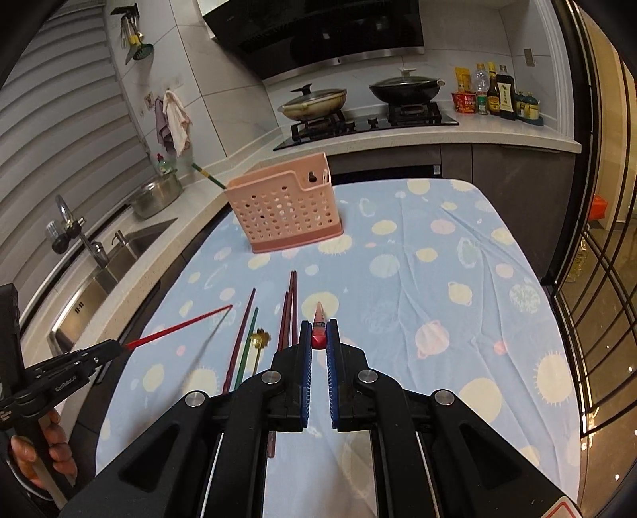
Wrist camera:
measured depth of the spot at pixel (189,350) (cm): 33.3
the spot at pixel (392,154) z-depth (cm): 76.0
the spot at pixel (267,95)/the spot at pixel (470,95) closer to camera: spot at pixel (470,95)
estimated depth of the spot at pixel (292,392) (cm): 7.2
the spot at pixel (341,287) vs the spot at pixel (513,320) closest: spot at pixel (513,320)
